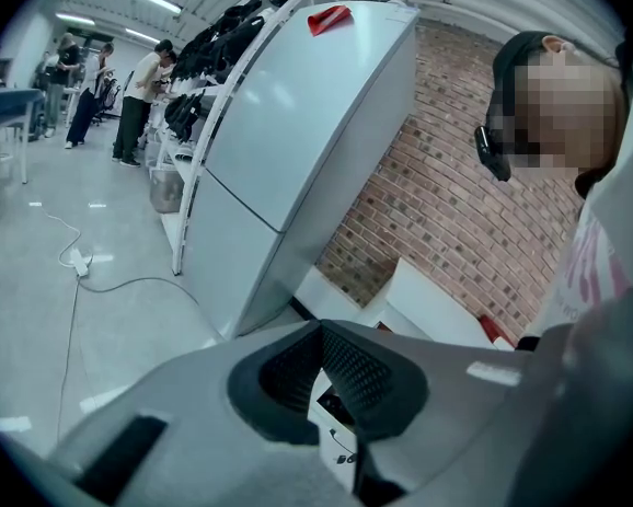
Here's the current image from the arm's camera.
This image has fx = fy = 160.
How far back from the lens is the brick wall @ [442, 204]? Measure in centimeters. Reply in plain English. The camera is separated from the brick wall @ [442, 204] by 71 cm.
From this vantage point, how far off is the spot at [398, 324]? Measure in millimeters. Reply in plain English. The spot at [398, 324] is at a depth of 385 mm.
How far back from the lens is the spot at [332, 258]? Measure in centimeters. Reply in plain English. In this image, the depth of the spot at [332, 258] is roughly 106 cm.
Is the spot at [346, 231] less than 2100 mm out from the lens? Yes
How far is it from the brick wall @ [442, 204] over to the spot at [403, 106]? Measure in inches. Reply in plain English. The straight-line distance between the brick wall @ [442, 204] and the spot at [403, 106] is 21 in.
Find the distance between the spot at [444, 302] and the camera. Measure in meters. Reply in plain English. The distance between the lens and the spot at [444, 302] is 0.59 m.
